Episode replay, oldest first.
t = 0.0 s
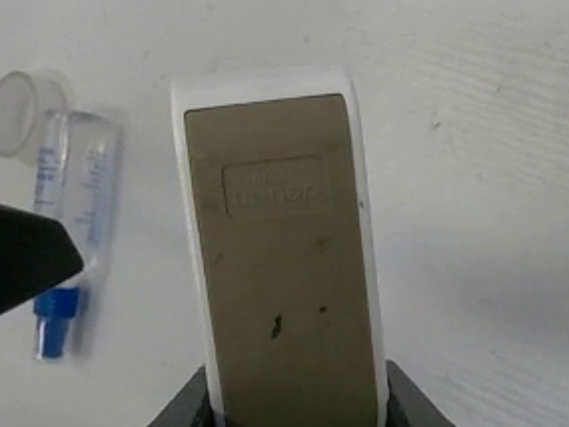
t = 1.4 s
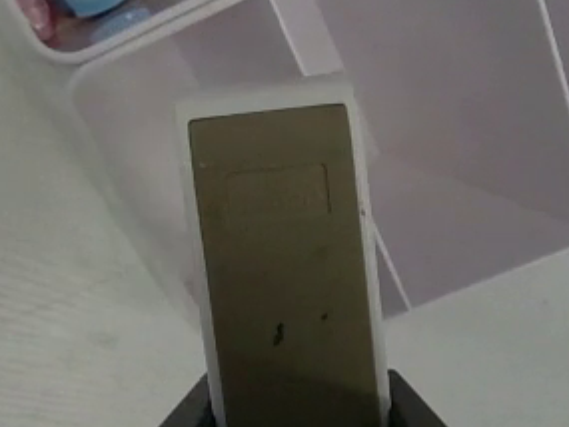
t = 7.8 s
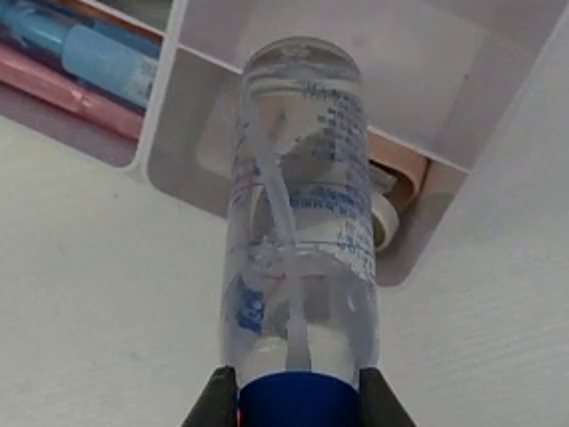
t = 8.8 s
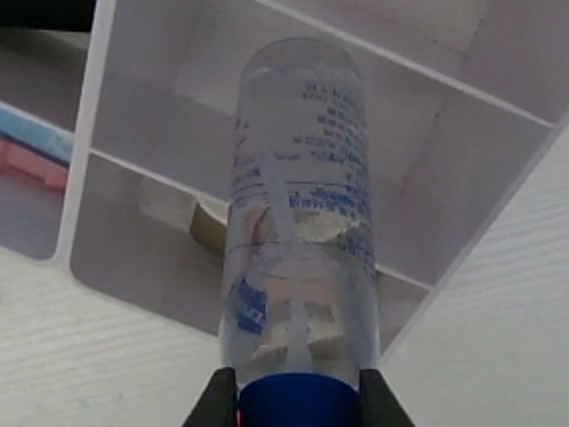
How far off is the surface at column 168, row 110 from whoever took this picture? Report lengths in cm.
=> Roughly 24.4 cm.
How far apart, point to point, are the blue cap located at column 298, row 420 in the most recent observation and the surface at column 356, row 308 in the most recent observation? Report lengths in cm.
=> Around 2.7 cm, point to point.
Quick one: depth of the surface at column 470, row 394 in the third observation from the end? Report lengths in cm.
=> Close to 34.8 cm.
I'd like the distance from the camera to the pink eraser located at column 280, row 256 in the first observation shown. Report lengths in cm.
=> Looks like 11.4 cm.
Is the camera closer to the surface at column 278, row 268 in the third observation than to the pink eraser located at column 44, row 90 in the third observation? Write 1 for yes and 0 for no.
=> 1
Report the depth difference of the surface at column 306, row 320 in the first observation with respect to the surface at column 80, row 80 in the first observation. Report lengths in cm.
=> -32.7 cm, approximately.
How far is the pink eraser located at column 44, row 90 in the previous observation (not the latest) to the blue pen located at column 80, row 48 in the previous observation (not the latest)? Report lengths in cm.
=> They're about 2.2 cm apart.
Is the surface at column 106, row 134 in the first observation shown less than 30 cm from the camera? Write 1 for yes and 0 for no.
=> 0
